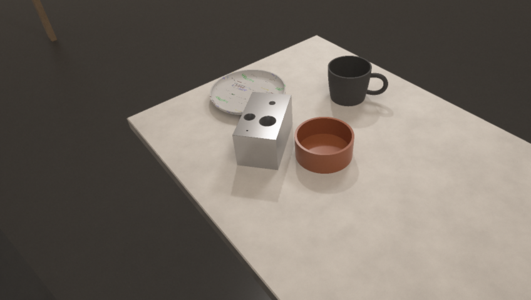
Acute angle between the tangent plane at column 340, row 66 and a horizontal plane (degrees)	86°
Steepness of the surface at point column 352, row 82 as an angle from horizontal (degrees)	88°
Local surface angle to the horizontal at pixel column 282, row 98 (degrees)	0°
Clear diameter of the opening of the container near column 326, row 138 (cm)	10.0 centimetres
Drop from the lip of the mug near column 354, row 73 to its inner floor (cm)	7.0 centimetres
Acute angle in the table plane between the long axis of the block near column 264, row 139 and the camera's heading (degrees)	18°
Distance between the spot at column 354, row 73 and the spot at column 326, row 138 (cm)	20.3 centimetres
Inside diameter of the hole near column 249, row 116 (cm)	2.2 centimetres
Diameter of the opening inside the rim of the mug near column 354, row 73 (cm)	8.5 centimetres
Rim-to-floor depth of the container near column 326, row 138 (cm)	3.9 centimetres
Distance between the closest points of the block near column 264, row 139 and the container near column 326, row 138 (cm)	2.1 centimetres
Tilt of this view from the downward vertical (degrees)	48°
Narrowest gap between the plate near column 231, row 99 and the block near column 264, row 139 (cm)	0.5 centimetres
